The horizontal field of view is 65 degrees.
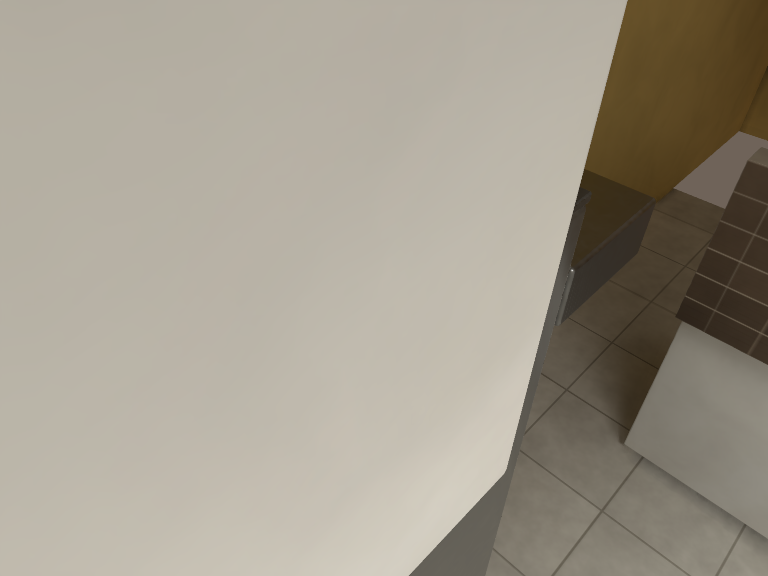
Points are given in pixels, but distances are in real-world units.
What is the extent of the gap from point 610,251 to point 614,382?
1.229m

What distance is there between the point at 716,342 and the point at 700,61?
6.931 feet

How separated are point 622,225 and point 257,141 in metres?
2.055

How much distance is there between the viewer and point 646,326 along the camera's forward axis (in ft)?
10.875

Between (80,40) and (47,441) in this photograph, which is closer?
(80,40)

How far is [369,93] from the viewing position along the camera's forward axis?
172mm

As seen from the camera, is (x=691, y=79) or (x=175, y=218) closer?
(x=175, y=218)

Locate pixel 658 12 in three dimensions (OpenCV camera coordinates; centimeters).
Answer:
(124.1, -124.6, 271.4)

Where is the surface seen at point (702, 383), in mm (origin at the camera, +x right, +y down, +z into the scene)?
(1187, 356, 2236)

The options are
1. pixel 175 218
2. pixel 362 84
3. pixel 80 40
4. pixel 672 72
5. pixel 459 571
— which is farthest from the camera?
pixel 672 72

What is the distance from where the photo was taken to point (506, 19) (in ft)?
0.665

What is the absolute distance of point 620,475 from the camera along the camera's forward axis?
2635 mm

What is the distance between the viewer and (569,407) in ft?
9.534

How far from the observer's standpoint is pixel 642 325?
10.894ft

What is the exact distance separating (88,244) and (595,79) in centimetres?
23.2

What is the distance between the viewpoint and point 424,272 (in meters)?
0.245

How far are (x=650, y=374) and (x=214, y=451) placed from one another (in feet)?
10.547

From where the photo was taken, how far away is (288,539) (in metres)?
0.273

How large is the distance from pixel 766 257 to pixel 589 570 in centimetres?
136.9

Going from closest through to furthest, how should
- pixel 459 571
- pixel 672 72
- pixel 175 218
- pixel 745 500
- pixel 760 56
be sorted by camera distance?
pixel 175 218, pixel 459 571, pixel 745 500, pixel 672 72, pixel 760 56

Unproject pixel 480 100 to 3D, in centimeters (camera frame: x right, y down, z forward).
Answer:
(3.5, -6.7, 21.5)

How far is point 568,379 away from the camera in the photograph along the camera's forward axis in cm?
303.5

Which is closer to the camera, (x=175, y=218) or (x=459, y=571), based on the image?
(x=175, y=218)
